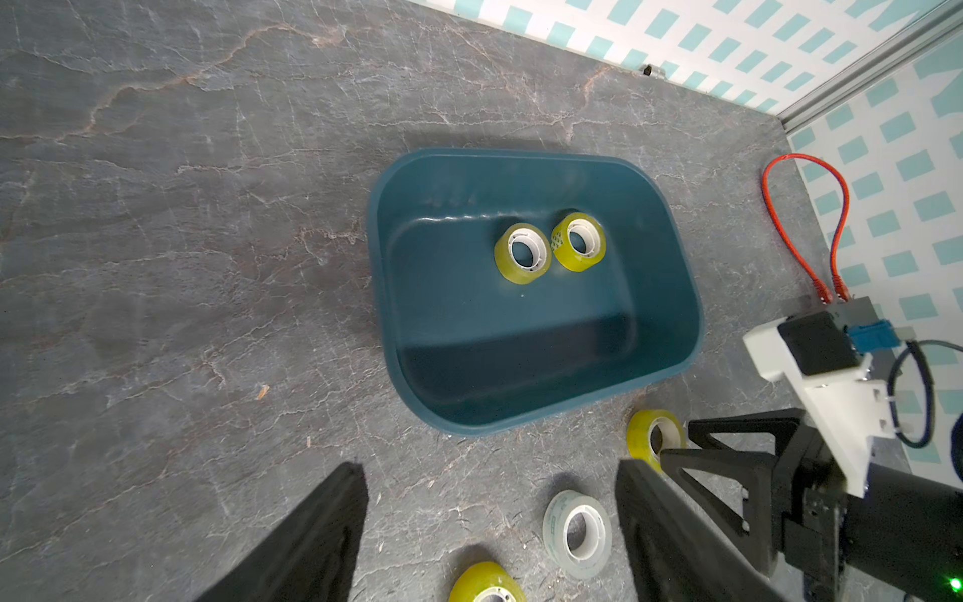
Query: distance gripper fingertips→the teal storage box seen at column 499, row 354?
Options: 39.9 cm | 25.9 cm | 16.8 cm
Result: 16.8 cm
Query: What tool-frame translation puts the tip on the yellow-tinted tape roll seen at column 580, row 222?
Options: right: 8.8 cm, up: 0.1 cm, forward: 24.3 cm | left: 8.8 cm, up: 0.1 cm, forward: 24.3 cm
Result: right: 8.8 cm, up: 0.1 cm, forward: 24.3 cm
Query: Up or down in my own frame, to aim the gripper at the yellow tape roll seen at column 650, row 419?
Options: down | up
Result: down
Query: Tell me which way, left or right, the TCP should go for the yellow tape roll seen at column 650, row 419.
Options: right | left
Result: right
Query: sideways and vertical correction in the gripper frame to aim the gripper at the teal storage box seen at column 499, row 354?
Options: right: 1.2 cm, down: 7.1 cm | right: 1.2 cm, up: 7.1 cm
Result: right: 1.2 cm, down: 7.1 cm
